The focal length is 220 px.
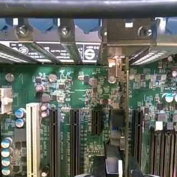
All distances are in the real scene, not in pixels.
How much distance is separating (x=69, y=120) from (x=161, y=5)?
6.57 inches

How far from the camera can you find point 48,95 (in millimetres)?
220

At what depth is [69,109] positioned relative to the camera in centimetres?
21.9

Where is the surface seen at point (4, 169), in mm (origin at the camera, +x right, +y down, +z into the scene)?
(-82, 80, 213)

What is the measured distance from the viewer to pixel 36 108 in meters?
0.212

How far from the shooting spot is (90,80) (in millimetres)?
220

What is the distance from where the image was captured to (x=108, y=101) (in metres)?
0.220

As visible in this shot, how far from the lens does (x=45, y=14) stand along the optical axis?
0.074m

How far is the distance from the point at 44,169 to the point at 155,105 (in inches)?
5.02

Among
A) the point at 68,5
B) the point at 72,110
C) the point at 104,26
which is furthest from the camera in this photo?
the point at 72,110

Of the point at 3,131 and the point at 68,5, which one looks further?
the point at 3,131

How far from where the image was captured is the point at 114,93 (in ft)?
0.723

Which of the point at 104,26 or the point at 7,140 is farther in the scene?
the point at 7,140

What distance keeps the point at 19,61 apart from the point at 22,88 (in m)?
0.032

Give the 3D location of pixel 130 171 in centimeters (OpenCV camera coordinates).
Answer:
(2.4, 4.8, 12.2)

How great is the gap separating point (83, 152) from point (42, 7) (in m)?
0.175

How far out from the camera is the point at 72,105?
0.221 metres

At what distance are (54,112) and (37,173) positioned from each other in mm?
61

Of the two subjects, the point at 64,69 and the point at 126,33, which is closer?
the point at 126,33

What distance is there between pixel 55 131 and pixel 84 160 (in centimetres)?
4.2

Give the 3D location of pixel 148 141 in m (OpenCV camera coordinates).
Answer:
(0.061, 0.054, 0.219)

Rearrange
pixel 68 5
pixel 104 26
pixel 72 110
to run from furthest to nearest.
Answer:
pixel 72 110 → pixel 104 26 → pixel 68 5

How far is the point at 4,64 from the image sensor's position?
0.222m
